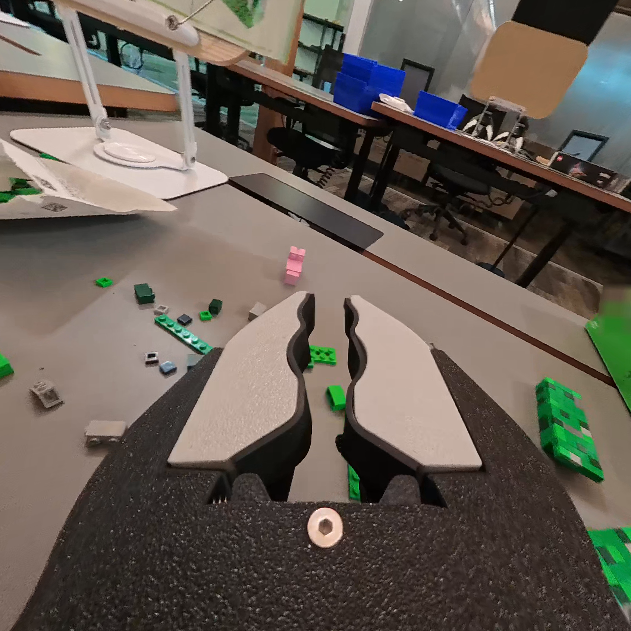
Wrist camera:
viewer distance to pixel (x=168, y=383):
19.6 centimetres.
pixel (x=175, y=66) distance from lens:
295.0 centimetres.
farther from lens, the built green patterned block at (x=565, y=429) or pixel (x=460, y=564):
The built green patterned block at (x=565, y=429).
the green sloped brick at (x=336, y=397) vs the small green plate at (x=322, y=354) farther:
The small green plate.
